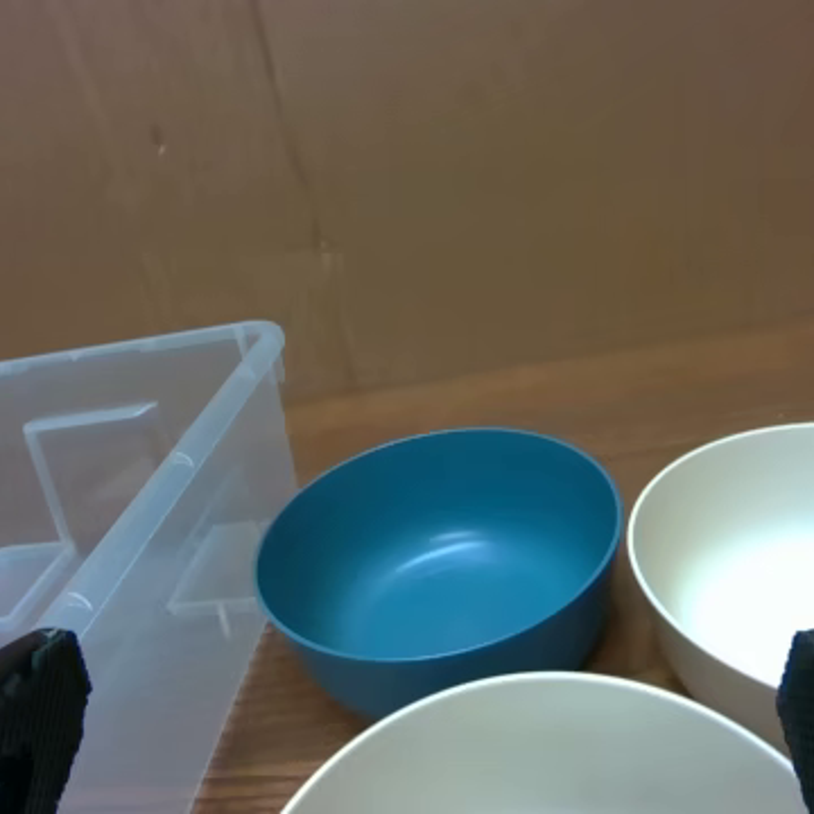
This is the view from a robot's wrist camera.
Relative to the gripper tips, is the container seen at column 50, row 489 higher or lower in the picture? In the picture, the container seen at column 50, row 489 appears higher than the gripper tips.
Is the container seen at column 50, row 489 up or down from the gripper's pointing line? For pointing at the container seen at column 50, row 489, the required vertical shift in the gripper frame is down.
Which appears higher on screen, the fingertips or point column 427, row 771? In the picture, the fingertips appear higher than point column 427, row 771.
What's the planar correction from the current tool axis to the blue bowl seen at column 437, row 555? In gripper coordinates, pointing the fingers straight at the blue bowl seen at column 437, row 555 calls for a shift of 6 mm right and 171 mm down.
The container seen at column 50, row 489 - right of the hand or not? no
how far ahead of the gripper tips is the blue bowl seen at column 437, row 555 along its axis The approach depth from the fingertips to the blue bowl seen at column 437, row 555 is about 260 mm.
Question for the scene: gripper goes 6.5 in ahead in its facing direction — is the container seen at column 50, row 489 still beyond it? yes
